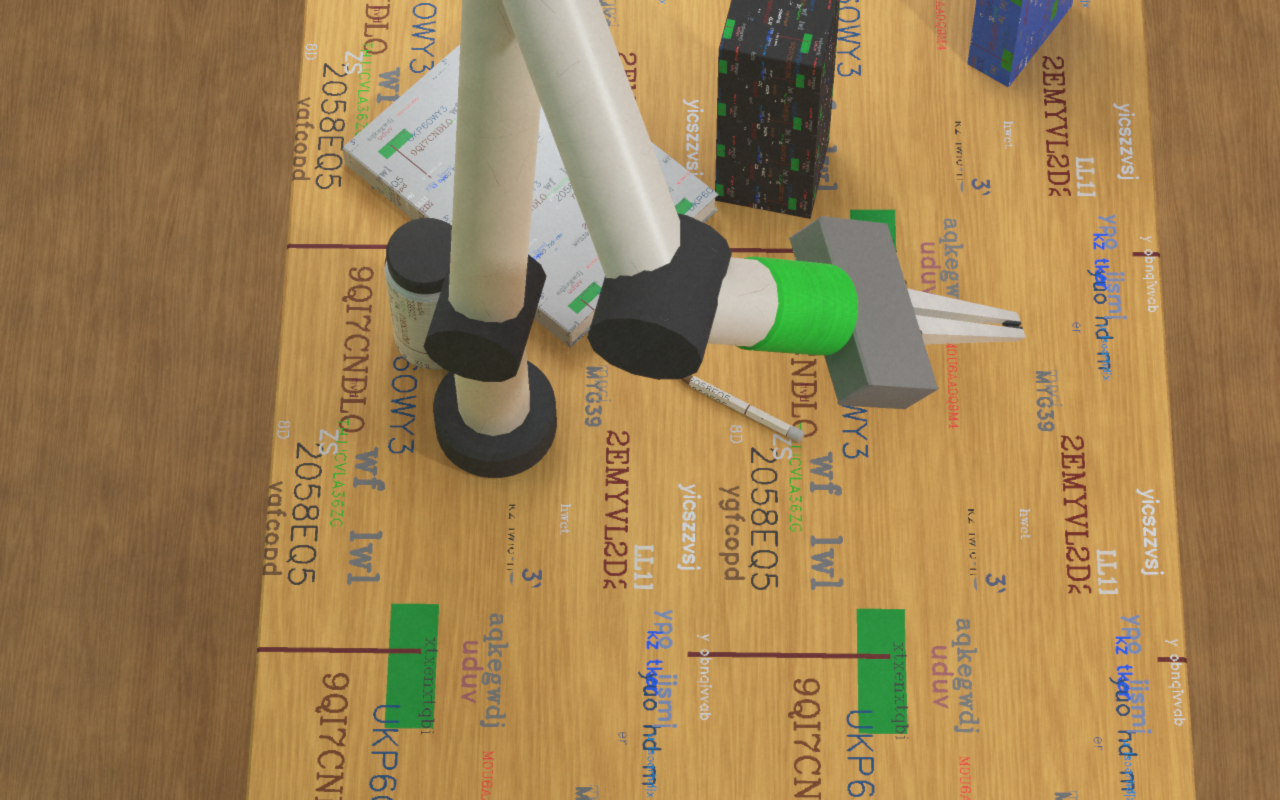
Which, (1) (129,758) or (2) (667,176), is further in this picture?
(1) (129,758)

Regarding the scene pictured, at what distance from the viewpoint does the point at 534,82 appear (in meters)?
1.895

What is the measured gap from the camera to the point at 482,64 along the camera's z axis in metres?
1.987

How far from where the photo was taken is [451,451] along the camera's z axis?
2.423 meters

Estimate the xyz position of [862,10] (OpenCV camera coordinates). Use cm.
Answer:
(17.3, -30.2, 262.6)

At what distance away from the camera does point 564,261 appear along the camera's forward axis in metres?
2.496

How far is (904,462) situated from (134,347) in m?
1.132

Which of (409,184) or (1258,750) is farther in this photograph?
(1258,750)

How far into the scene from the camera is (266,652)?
2375 mm

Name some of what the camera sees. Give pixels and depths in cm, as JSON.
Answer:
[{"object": "box", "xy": [775, 102], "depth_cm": 240.9}]

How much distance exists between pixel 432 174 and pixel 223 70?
39.68 inches

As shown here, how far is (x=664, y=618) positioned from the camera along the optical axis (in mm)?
2385

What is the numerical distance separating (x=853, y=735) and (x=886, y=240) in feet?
1.398

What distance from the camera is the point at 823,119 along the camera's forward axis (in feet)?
8.100

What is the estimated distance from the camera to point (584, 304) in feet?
8.132

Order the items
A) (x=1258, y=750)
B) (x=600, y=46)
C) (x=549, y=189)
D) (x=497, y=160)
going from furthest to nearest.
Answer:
(x=1258, y=750), (x=549, y=189), (x=497, y=160), (x=600, y=46)

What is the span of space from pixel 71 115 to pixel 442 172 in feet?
3.389

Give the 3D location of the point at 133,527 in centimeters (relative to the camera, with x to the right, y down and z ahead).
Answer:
(-48.5, 12.2, 324.2)
